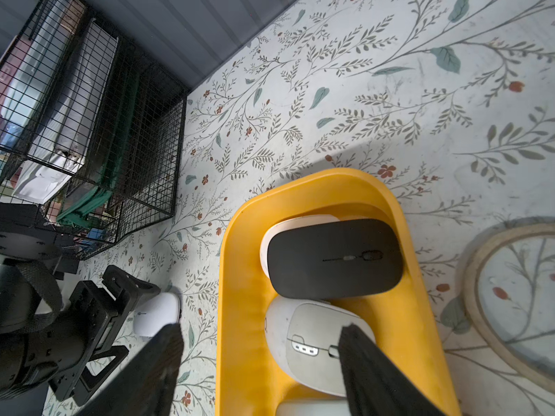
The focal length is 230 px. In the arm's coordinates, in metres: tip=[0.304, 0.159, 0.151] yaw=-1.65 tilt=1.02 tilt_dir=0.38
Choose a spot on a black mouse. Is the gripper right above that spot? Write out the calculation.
Black mouse: at (331, 260)
Going straight down, the gripper lands at: (361, 324)
Offset right in the image ~ -0.005 m
Offset up in the image ~ 0.045 m
Image right, in the arm's axes = (cos(yaw), sin(yaw)) = (cos(-1.65), sin(-1.65)) = (-0.079, -0.997)
Image up, in the arm's axes = (-sin(yaw), cos(yaw)) = (0.997, -0.079)
Move = offset right * image right + offset up * image up = -0.005 * (-0.079, -0.997) + 0.045 * (0.997, -0.079) = (0.045, 0.001) m
Target = tip + move = (0.304, 0.159) + (0.045, 0.001) = (0.349, 0.160) m
Length of the move = sqrt(0.045**2 + 0.001**2) = 0.045 m
Lined up (within 0.02 m)? 0.045 >= 0.02, so no
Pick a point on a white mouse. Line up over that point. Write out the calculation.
White mouse: at (304, 325)
Going straight down, the gripper lands at: (361, 324)
Offset right in the image ~ -0.034 m
Offset up in the image ~ -0.001 m
Image right, in the arm's axes = (cos(yaw), sin(yaw)) = (cos(-1.65), sin(-1.65)) = (-0.079, -0.997)
Image up, in the arm's axes = (-sin(yaw), cos(yaw)) = (0.997, -0.079)
Move = offset right * image right + offset up * image up = -0.034 * (-0.079, -0.997) + (-0.001) * (0.997, -0.079) = (0.002, 0.034) m
Target = tip + move = (0.304, 0.159) + (0.002, 0.034) = (0.306, 0.193) m
Length of the move = sqrt(0.002**2 + 0.034**2) = 0.034 m
Lined up already (within 0.02 m)? 0.034 >= 0.02, so no
